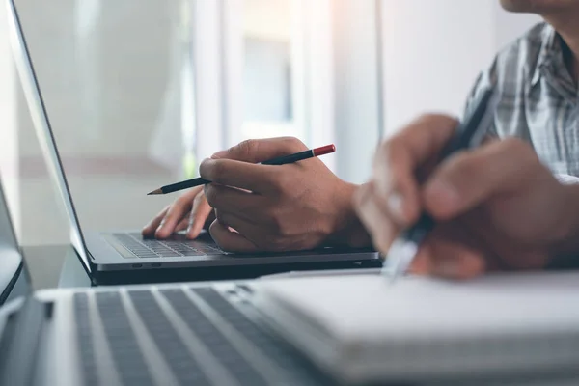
The overall length of the red pencil at 269,162 works out to 0.173 metres.
